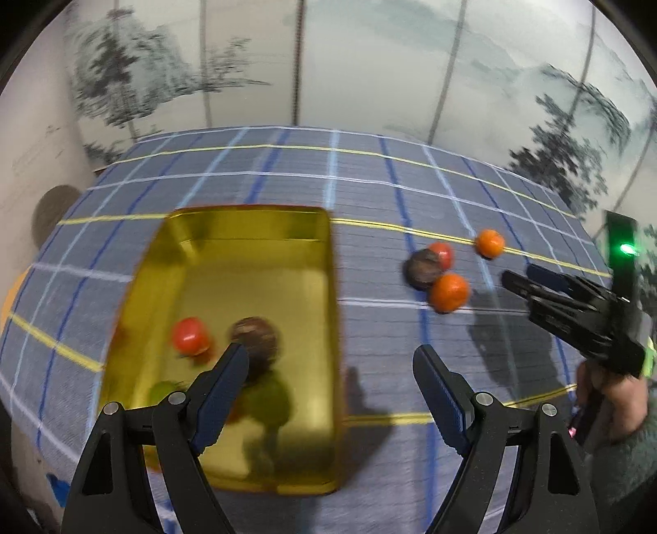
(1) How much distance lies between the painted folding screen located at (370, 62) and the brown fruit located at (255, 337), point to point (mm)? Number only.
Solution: 855
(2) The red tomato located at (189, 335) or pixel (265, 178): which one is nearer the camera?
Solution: red tomato located at (189, 335)
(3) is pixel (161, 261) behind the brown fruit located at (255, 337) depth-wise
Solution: Yes
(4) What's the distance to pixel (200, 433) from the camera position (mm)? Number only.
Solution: 60
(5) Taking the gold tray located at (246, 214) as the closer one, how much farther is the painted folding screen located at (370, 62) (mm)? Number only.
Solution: 339
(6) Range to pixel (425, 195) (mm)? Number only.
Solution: 364
